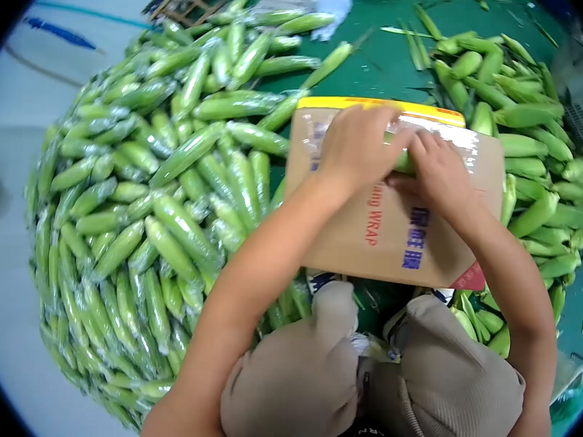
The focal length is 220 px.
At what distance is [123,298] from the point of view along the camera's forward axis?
0.443 m

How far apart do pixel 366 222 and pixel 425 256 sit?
0.127m

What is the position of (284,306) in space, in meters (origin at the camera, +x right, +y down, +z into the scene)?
(-0.019, 0.234, 0.567)

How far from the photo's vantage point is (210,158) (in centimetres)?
56.3

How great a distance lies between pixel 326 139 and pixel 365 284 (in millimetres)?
450

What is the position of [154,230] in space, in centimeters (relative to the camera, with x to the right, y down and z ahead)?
(-34.8, 3.1, 49.2)

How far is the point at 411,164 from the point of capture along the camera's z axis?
0.289m

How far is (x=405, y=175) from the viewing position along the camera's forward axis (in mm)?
314

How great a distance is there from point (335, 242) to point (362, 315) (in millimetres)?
327

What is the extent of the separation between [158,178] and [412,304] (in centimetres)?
64.8

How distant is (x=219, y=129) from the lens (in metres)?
0.547

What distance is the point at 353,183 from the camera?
25.2 cm

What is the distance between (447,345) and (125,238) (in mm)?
716

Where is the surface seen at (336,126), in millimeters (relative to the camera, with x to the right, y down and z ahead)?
(55, -115, 260)

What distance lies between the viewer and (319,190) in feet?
0.854

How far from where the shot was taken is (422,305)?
0.345 metres

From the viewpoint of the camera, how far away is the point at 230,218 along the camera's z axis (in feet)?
1.804

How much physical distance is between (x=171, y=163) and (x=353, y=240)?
465mm
